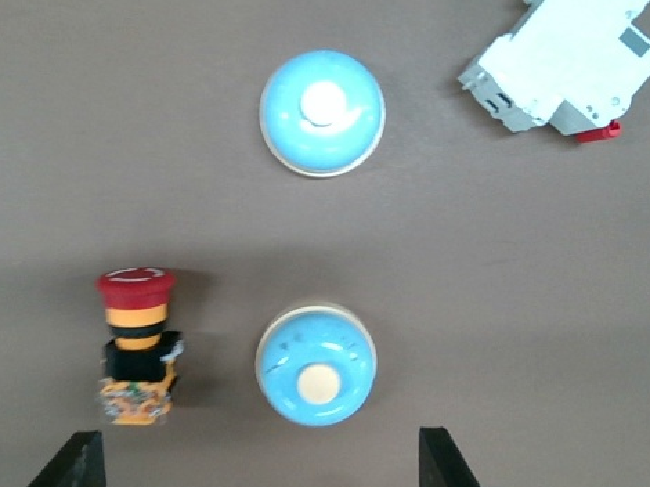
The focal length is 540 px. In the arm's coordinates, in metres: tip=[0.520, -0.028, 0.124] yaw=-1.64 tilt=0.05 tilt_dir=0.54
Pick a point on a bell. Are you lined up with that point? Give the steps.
Bell: at (318, 367)
Going straight down, the gripper lands at: (278, 349)
Offset right in the image ≈ 0.020 m
Offset up in the image ≈ -0.007 m
Image right, in the arm's axes = (cos(yaw), sin(yaw)) = (cos(-1.64), sin(-1.64)) = (-0.069, -0.998)
Image up, in the arm's axes = (-sin(yaw), cos(yaw)) = (0.998, -0.069)
Move = offset right × image right + offset up × image up = 0.020 × (-0.069, -0.998) + (-0.007) × (0.998, -0.069) = (-0.008, -0.019) m
Target = tip + move = (0.520, -0.028) + (-0.008, -0.019) = (0.512, -0.047) m
Distance to move = √((-0.008)² + (-0.019)²) = 0.021 m
Lined up (within 0.02 m)? 0.021 ≥ 0.02, so no
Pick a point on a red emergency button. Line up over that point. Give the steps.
Red emergency button: at (138, 347)
Going straight down, the gripper lands at: (278, 349)
Offset right in the image ≈ -0.071 m
Offset up in the image ≈ 0.000 m
Image right, in the arm's axes = (cos(yaw), sin(yaw)) = (cos(-1.64), sin(-1.64)) = (-0.069, -0.998)
Image up, in the arm's axes = (-sin(yaw), cos(yaw)) = (0.998, -0.069)
Move = offset right × image right + offset up × image up = -0.071 × (-0.069, -0.998) + 0.000 × (0.998, -0.069) = (0.005, 0.071) m
Target = tip + move = (0.520, -0.028) + (0.005, 0.071) = (0.525, 0.043) m
Distance to move = √(0.005² + 0.071²) = 0.071 m
Lined up already (within 0.02 m)? 0.071 ≥ 0.02, so no
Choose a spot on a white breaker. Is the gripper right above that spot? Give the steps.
White breaker: at (563, 40)
Going straight down, the gripper lands at: (278, 349)
Offset right in the image ≈ 0.135 m
Offset up in the image ≈ 0.146 m
Image right, in the arm's axes = (cos(yaw), sin(yaw)) = (cos(-1.64), sin(-1.64)) = (-0.069, -0.998)
Image up, in the arm's axes = (-sin(yaw), cos(yaw)) = (0.998, -0.069)
Move = offset right × image right + offset up × image up = 0.135 × (-0.069, -0.998) + 0.146 × (0.998, -0.069) = (0.136, -0.145) m
Target = tip + move = (0.520, -0.028) + (0.136, -0.145) = (0.656, -0.173) m
Distance to move = √(0.136² + (-0.145)²) = 0.199 m
Lined up (within 0.02 m)? 0.199 ≥ 0.02, so no
